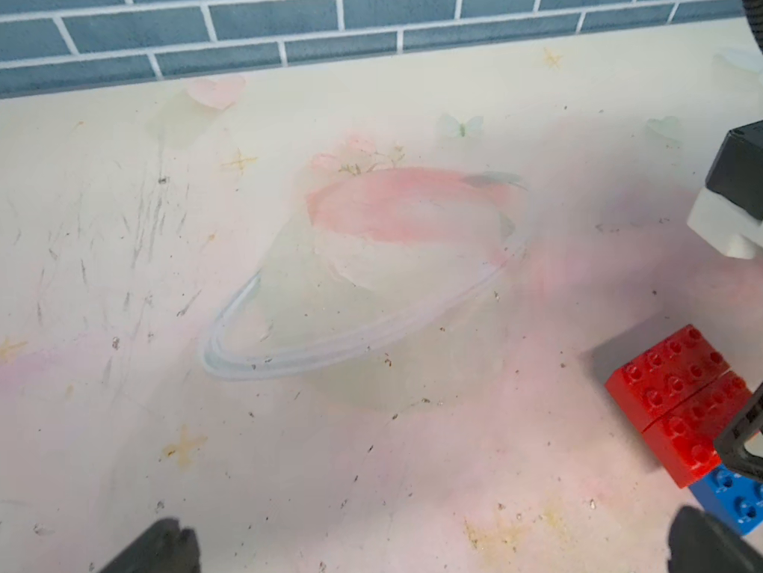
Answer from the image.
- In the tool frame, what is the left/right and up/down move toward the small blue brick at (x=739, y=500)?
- The sideways and vertical offset from the gripper's axis to the small blue brick at (x=739, y=500) is 16.2 cm to the right and 14.7 cm down.
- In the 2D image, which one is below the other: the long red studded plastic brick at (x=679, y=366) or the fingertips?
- The fingertips appear below the long red studded plastic brick at (x=679, y=366) in the 2D image.
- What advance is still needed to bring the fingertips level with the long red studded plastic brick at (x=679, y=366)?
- The long red studded plastic brick at (x=679, y=366) is 16.6 cm ahead.
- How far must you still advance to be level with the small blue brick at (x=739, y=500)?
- 11.5 cm along the approach axis.
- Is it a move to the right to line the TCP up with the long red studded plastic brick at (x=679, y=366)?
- Yes
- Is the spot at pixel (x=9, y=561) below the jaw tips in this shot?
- Yes.
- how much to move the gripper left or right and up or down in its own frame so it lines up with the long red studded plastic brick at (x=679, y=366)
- To center the long red studded plastic brick at (x=679, y=366) on the tool axis, the gripper moves 14.3 cm to the right and 10.6 cm down.
